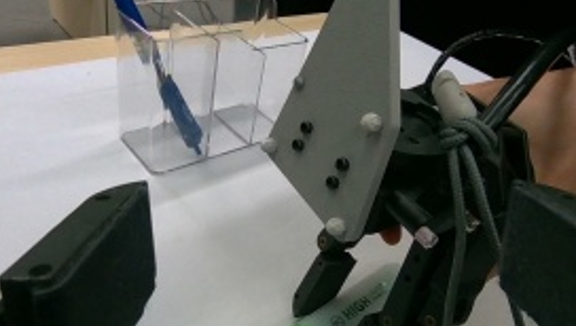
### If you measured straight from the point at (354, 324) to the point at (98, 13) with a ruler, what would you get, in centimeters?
About 169.1 cm

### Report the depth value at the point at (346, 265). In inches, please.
About 9.4 in

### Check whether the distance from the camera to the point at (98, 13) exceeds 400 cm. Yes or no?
No

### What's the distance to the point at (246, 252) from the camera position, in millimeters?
About 283 mm

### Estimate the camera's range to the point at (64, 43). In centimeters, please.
About 51.1 cm

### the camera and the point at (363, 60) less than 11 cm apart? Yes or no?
No

